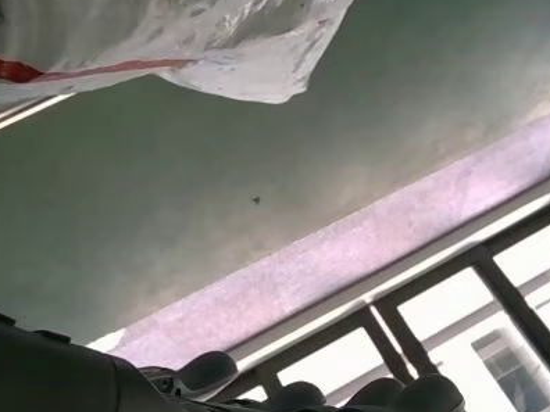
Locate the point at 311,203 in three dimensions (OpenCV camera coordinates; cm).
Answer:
(4.4, -0.3, 70.2)

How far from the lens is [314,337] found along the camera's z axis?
3086mm

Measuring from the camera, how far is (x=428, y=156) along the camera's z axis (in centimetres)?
74.5

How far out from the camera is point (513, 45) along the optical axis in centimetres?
65.0

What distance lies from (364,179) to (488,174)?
7.539 feet

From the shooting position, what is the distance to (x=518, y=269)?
3246mm

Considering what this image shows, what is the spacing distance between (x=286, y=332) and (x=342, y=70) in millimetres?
2536

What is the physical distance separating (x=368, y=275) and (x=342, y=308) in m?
0.224

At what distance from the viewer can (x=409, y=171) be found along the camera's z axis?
0.750 metres

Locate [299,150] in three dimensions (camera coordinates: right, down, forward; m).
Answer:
(0.026, -0.056, 0.613)

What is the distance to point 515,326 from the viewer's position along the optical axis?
306.3 cm

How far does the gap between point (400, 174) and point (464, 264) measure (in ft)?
8.753

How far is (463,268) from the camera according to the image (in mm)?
3229

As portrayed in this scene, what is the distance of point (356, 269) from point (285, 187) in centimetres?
234.7

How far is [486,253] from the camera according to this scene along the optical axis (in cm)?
326.1

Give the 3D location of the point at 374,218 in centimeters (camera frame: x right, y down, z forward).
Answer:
(44.2, 5.7, 263.7)

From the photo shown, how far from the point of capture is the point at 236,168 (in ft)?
1.944

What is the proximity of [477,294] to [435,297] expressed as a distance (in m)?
0.227
